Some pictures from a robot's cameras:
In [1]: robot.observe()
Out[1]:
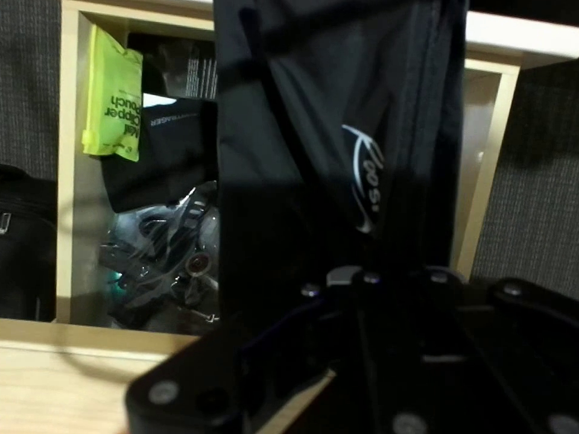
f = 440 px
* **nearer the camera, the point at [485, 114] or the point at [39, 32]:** The point at [485, 114]
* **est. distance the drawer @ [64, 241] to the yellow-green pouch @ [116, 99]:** 12.0 cm
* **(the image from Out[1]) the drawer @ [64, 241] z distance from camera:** 35.4 cm
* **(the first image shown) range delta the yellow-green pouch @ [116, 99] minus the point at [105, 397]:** 12.4 cm
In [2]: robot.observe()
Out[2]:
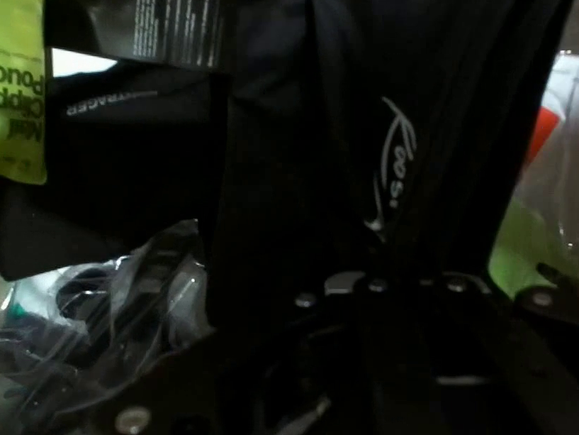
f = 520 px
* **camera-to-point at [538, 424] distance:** 7.8 cm
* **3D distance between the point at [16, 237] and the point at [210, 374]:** 18.7 cm
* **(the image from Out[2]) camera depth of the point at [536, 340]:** 9.9 cm
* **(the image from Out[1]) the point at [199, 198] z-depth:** 41.1 cm
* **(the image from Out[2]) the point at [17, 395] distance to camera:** 26.6 cm
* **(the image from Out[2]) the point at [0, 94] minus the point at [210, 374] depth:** 11.2 cm
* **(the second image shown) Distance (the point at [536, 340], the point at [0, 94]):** 20.8 cm
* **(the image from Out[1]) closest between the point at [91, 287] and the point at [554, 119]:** The point at [91, 287]
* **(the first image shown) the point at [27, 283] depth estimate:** 78.6 cm
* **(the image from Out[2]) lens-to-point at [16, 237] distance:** 24.4 cm
